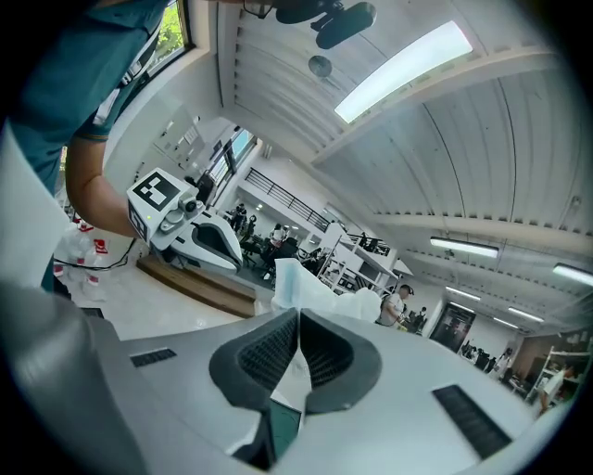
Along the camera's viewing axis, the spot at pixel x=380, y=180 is 2.22 m out.
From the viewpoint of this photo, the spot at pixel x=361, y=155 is 1.95 m away.
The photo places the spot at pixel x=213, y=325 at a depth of 1.40 m.
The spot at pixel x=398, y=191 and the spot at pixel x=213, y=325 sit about 3.50 m from each other.
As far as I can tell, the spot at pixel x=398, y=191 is 2.16 m from the camera.
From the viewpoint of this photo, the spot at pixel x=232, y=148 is 4.20 m away.
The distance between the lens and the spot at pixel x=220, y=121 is 2.20 m.
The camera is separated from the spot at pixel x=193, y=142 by 1.33 m.
